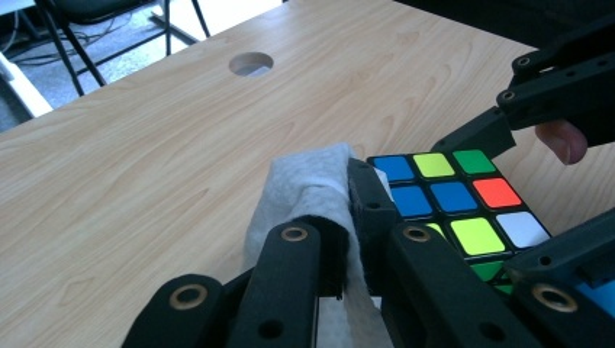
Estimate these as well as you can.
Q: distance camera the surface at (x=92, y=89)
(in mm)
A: 1264 millimeters.
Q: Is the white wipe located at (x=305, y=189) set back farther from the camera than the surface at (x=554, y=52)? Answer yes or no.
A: No.
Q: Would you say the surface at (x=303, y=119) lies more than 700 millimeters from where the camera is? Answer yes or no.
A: No.
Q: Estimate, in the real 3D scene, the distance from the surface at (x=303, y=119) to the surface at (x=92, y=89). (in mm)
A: 1338 millimeters.
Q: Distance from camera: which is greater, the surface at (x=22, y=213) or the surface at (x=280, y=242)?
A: The surface at (x=22, y=213).
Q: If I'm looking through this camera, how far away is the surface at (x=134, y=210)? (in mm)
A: 229 millimeters.
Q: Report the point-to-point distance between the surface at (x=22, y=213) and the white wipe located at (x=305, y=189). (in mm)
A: 251 millimeters.
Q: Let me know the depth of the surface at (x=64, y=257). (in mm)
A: 207 millimeters.
